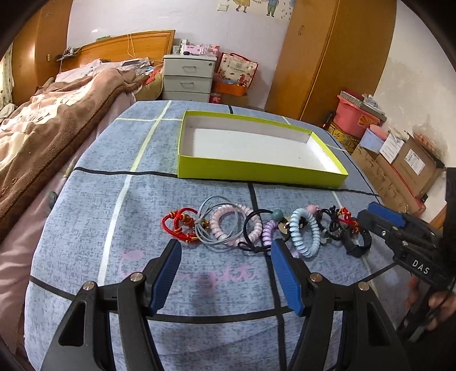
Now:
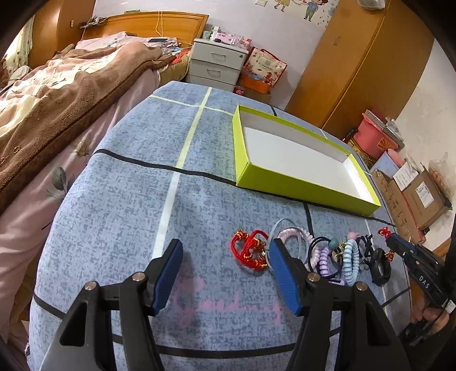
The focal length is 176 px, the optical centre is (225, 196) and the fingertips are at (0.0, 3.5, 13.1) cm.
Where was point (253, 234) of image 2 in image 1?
[180, 211]
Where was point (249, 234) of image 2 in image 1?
[178, 211]
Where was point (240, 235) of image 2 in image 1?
[172, 214]
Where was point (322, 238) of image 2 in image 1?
[261, 210]
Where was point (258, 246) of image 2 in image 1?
[188, 222]
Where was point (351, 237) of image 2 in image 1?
[309, 209]
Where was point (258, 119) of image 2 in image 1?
[208, 119]
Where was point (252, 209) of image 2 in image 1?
[190, 194]
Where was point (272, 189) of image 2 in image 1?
[209, 174]
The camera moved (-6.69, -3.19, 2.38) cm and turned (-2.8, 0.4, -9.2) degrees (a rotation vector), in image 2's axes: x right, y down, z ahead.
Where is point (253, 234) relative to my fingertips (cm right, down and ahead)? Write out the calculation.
In image 1: (180, 211)
Lens distortion: small
Corrected for the turn = (180, 211) rotated by (2.8, -0.4, 9.2) degrees = (178, 195)
Disparity in x = 178 - 253 = -75 px
Pixels from centre = 178 - 225 = -47 px
Depth = (focal length * move right - pixels from centre * move ahead) / disparity = (176 * (-6.69) - (-47) * 2.38) / (-75) = (-1177.44 - (-111.86)) / (-75) = -1065.58 / (-75) = 14.2 cm
Right of the camera = (x - centre x) * depth / focal length = (253 - 225) * 14.2 / 176 = 2.3 cm
Down from the camera = (y - centre y) * depth / focal length = (234 - 196) * 14.2 / 176 = 3.1 cm
From the fingertips = (right, down, depth) - fingertips = (2.3, 3.1, 14.2) - (0.0, 3.5, 13.1) = (2.3, -0.4, 1.1) cm
Between the fingers? maybe
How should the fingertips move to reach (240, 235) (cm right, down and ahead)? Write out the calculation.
In image 1: (172, 214)
Lens distortion: small
Corrected for the turn = (172, 214) rotated by (2.8, -0.4, 9.2) degrees = (169, 197)
Disparity in x = 169 - 240 = -71 px
Pixels from centre = 169 - 225 = -56 px
Depth = (focal length * move right - pixels from centre * move ahead) / disparity = (176 * (-6.69) - (-56) * 2.38) / (-71) = (-1177.44 - (-133.28)) / (-71) = -1044.16 / (-71) = 14.7 cm
Right of the camera = (x - centre x) * depth / focal length = (240 - 225) * 14.7 / 176 = 1.3 cm
Down from the camera = (y - centre y) * depth / focal length = (235 - 196) * 14.7 / 176 = 3.3 cm
From the fingertips = (right, down, depth) - fingertips = (1.3, 3.3, 14.7) - (0.0, 3.5, 13.1) = (1.3, -0.2, 1.6) cm
Between the fingers? no
